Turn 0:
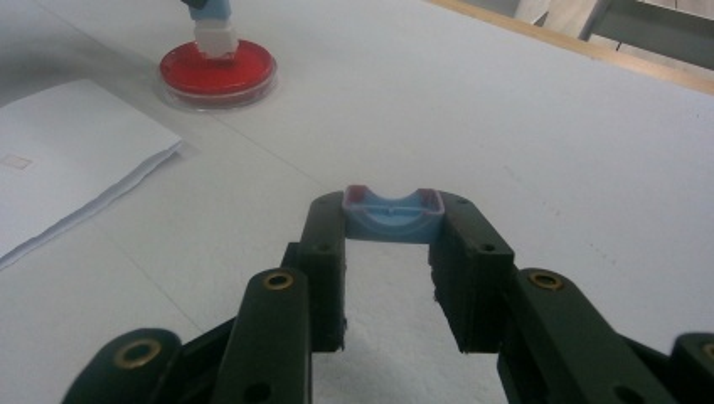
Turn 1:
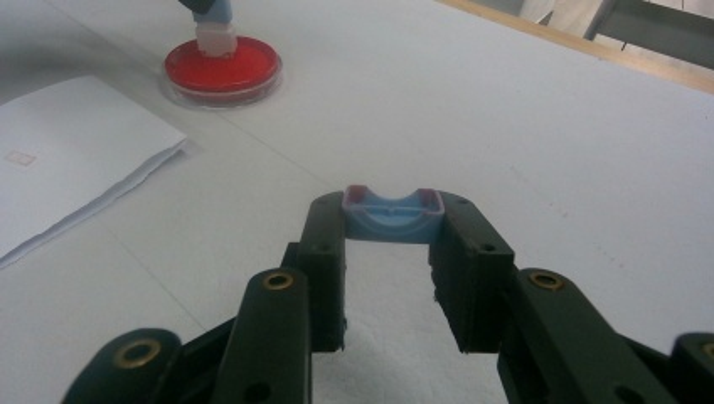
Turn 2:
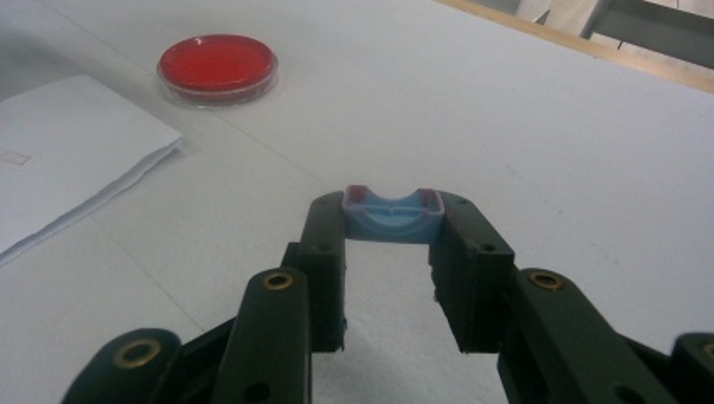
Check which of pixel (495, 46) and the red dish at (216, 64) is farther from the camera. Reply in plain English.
Pixel (495, 46) is farther.
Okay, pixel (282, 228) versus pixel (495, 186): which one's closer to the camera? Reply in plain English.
It looks like pixel (282, 228) is nearer.
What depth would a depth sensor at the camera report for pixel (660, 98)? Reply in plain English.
Its depth is about 29.4 centimetres.
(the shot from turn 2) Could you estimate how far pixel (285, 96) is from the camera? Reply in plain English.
Around 25.4 centimetres.
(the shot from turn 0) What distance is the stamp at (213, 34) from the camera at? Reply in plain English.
23.4 centimetres.
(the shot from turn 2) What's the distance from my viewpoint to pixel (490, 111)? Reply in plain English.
About 26.1 centimetres from the camera.
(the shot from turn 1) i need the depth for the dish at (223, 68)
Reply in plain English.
Roughly 24.7 centimetres.
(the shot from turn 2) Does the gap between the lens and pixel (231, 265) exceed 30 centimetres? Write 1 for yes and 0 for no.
0
